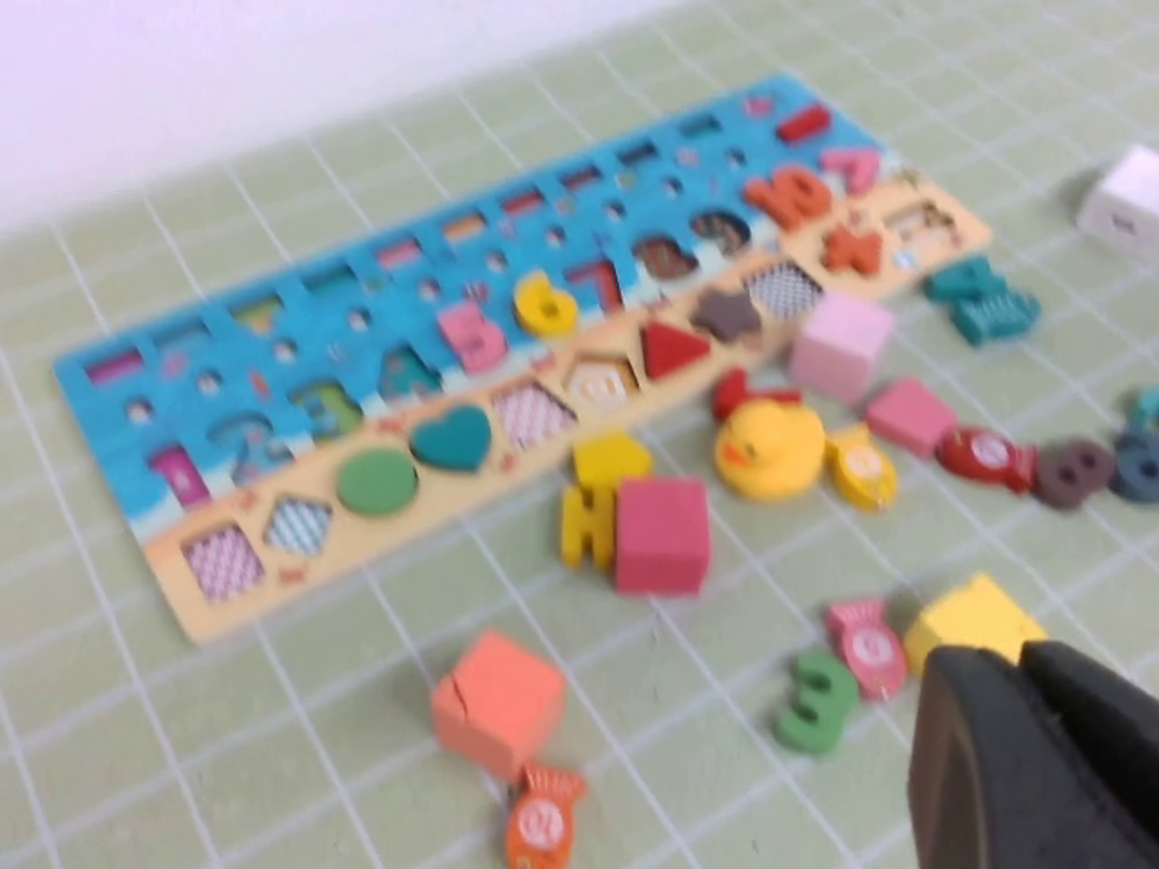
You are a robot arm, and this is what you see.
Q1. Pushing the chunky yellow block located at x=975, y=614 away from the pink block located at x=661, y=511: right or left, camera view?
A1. Right.

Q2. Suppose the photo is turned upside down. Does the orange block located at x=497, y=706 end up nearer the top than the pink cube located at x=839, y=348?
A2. Yes.

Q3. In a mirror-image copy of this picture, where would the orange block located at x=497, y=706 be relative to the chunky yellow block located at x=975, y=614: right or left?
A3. Right.

